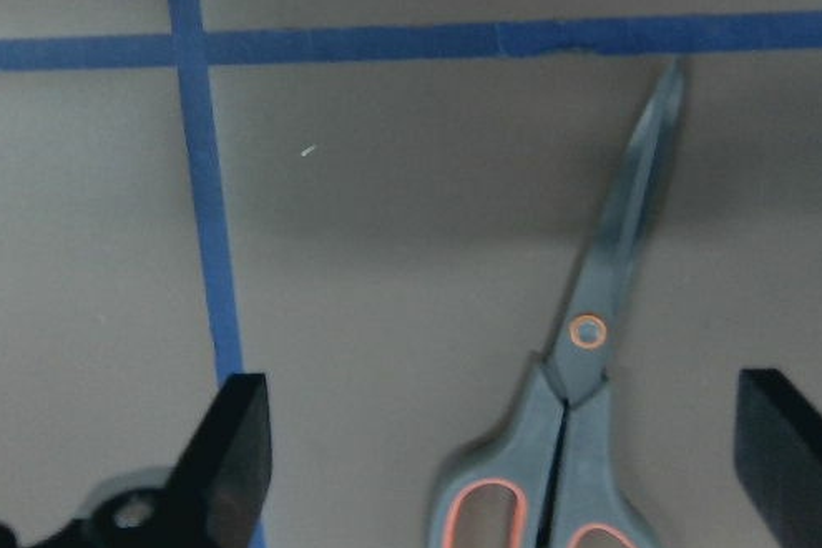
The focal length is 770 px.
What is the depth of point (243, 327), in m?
0.238
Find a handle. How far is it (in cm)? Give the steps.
Pixel: (517, 460)
Opposite edges: (455, 460), (549, 479)
Apparent size = √((549 - 455)² + (479 - 460)²) = 96 px
Real size ≈ 2.9 cm
Distance = focal length · real size / apparent size = 770 · 2.9 / 96 = 23.3 cm
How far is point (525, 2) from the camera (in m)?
0.207
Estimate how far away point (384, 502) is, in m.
0.242
